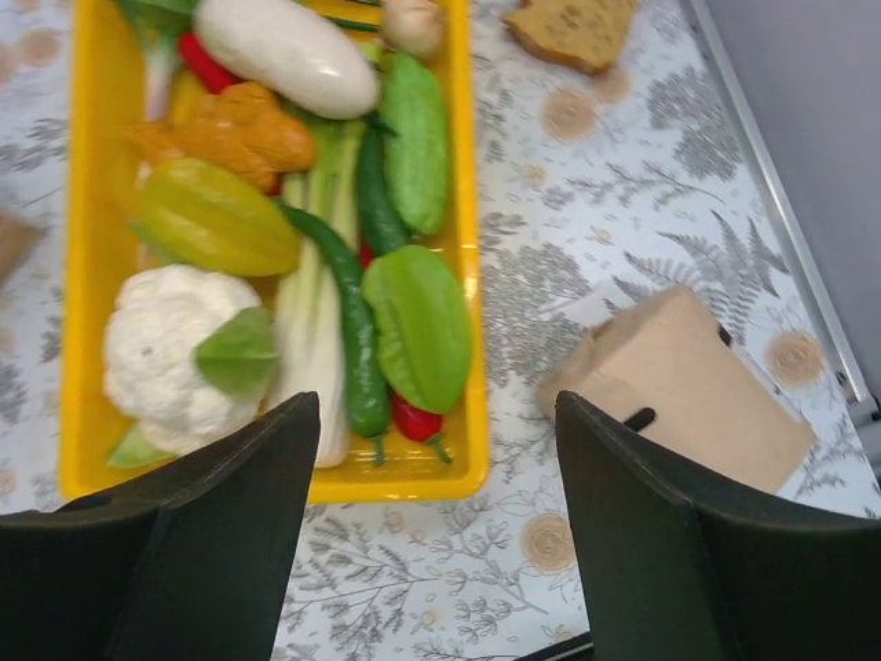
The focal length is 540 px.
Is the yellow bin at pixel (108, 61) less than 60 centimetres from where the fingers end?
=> yes
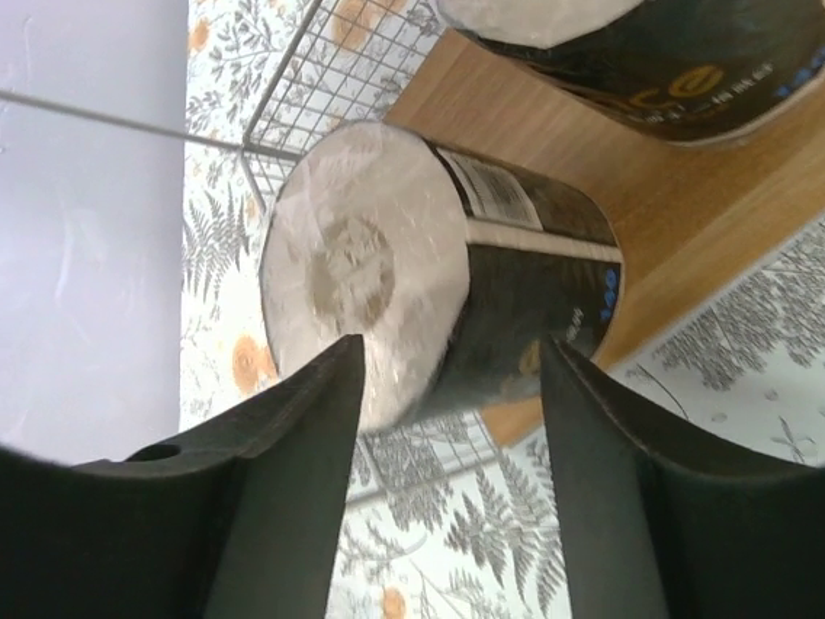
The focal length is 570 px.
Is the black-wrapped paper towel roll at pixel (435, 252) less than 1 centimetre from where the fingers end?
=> no
